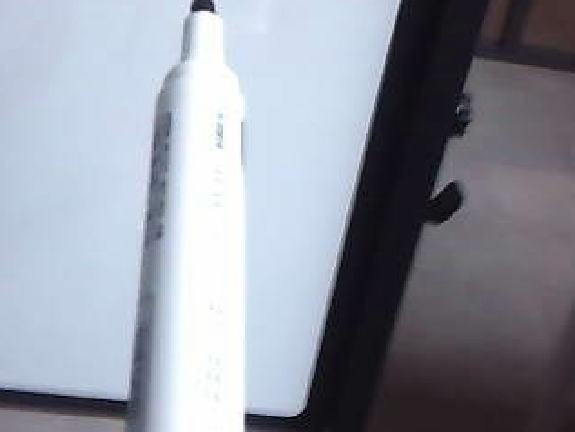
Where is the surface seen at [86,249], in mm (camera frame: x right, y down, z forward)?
(-114, 19, 462)

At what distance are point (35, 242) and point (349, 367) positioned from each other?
0.20m

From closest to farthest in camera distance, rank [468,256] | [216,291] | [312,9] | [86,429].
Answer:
[216,291] → [312,9] → [86,429] → [468,256]

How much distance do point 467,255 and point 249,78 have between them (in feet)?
5.41

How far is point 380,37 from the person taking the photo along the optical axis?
0.40 metres

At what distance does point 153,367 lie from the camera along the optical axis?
0.307 feet

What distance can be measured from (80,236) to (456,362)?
130.9 centimetres

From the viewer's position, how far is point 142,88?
1.346ft

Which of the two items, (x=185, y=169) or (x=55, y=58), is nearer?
(x=185, y=169)

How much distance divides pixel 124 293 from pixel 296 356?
0.11m

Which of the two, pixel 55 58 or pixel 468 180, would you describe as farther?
pixel 468 180

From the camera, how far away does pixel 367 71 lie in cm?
40.7

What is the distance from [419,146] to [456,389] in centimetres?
126.1

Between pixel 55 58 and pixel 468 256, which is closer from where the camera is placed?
pixel 55 58

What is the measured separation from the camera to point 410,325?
173.1cm

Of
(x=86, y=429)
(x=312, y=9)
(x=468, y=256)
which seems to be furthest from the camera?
(x=468, y=256)

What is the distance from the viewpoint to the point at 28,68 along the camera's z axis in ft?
1.33

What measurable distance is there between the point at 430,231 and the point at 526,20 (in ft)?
4.71

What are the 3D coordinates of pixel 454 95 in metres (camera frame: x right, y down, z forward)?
(0.080, -0.058, 0.399)

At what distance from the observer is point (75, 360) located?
50.7cm

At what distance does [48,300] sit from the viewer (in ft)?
1.58

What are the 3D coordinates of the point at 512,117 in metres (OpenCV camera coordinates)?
(0.740, -0.326, 2.740)

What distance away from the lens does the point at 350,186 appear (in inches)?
17.41
